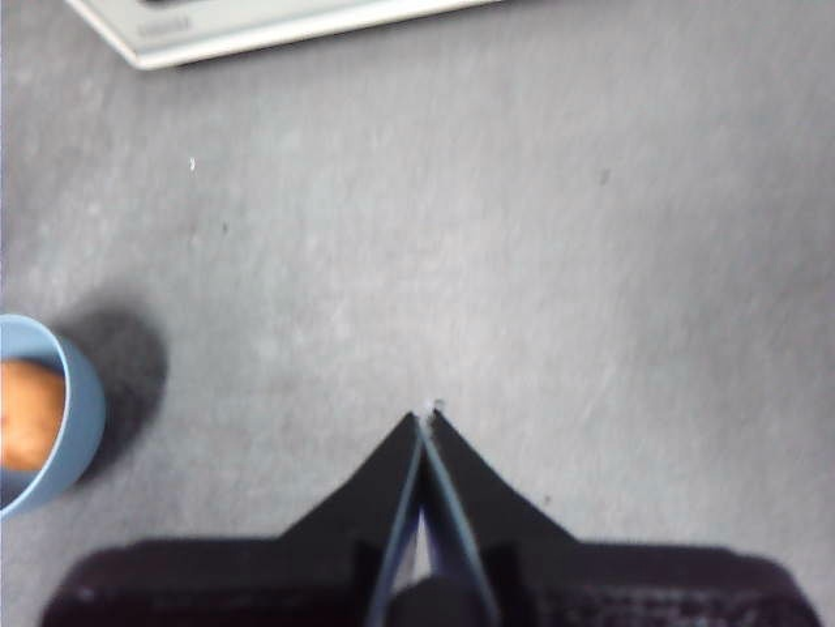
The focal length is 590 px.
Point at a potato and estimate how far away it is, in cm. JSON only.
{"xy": [33, 388], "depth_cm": 33.0}
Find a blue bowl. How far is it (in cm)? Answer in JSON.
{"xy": [28, 340], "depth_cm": 35.5}
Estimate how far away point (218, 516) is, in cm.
33.4
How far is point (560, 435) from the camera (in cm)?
30.5
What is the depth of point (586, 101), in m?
0.364
